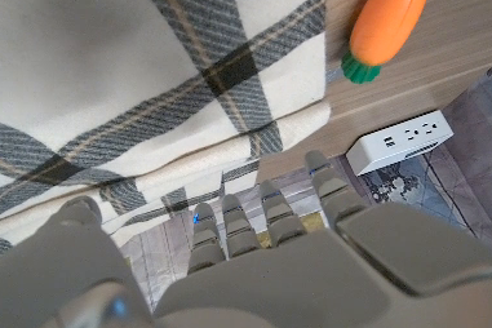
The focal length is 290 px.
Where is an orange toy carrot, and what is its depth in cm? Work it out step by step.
Location: (395, 12)
Edges: (367, 0), (411, 30)
Apparent span = √((411 - 367)² + (30 - 0)²) = 53 px
Actual span ≈ 3.4 cm
Distance = focal length × actual span / apparent span = 290 × 3.4 / 53 = 18.6 cm
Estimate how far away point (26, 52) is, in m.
0.153
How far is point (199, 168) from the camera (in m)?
0.321
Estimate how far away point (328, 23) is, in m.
0.209
